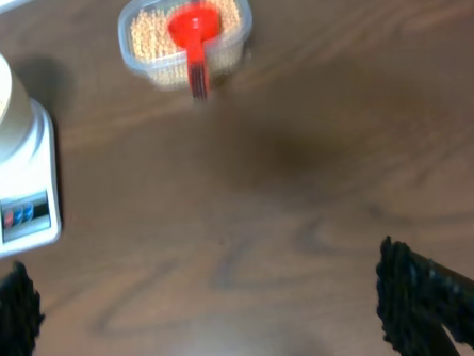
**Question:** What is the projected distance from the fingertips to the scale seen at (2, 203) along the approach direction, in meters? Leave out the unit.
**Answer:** 0.296

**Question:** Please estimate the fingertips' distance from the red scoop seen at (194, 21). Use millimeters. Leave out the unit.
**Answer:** 379

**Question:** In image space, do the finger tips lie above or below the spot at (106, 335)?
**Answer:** above

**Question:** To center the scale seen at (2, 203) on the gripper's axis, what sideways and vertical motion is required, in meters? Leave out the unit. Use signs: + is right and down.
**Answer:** [-0.242, 0.153]

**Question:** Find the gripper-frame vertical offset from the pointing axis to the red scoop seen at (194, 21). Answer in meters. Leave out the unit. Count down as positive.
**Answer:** -0.053

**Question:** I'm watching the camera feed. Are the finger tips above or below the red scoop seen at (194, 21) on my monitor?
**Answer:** below

